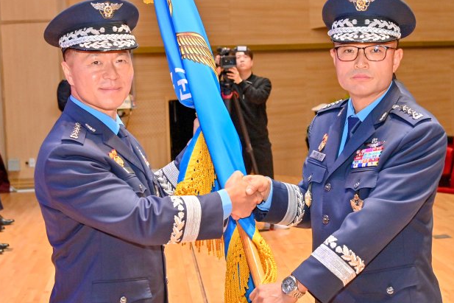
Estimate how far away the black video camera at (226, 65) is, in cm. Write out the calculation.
Opposite edges: (226, 47), (230, 94)
True size ≈ 36.7 cm
Apparent size = √((230 − 226)² + (94 − 47)²) = 47 px
Focal length ≈ 650 px
Depth = focal length × true size ÷ apparent size = 650 × 36.7 ÷ 47 = 507.6 cm
